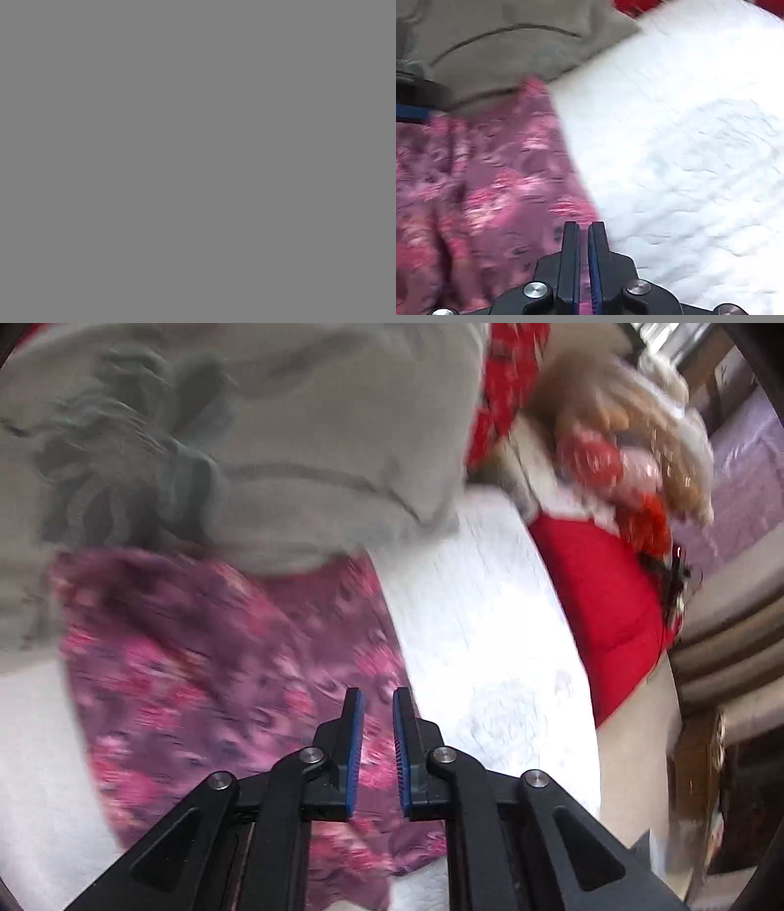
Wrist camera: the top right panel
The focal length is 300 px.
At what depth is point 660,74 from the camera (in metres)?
0.263

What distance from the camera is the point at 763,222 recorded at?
13.8 cm

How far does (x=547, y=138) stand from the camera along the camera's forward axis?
23.3cm

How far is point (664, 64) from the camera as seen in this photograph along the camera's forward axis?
27.2 cm

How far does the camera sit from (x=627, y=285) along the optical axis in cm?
8.0

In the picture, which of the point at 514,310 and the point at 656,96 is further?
the point at 656,96

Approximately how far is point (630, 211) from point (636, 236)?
0.060ft

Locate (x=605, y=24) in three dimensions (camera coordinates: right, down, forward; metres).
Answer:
(0.019, -0.153, 0.322)

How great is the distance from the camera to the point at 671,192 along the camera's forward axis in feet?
0.591

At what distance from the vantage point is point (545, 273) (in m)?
0.089

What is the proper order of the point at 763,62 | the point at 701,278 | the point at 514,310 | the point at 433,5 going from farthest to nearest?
the point at 433,5
the point at 763,62
the point at 701,278
the point at 514,310

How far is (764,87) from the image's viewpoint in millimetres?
197

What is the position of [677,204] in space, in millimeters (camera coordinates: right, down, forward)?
(52, 28, 173)

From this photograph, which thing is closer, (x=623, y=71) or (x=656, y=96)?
(x=656, y=96)

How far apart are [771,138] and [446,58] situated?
1.065 ft

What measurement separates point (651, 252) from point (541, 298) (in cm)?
10.0

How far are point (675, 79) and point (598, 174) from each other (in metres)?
0.110

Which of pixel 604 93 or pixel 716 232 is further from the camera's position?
pixel 604 93

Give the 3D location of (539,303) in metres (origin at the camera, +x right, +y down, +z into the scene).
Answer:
(-0.013, 0.039, 0.073)

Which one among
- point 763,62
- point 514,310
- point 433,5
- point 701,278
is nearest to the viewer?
point 514,310

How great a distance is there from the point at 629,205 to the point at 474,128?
197mm

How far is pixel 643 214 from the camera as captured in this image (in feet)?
0.589

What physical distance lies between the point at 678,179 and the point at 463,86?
0.837 ft
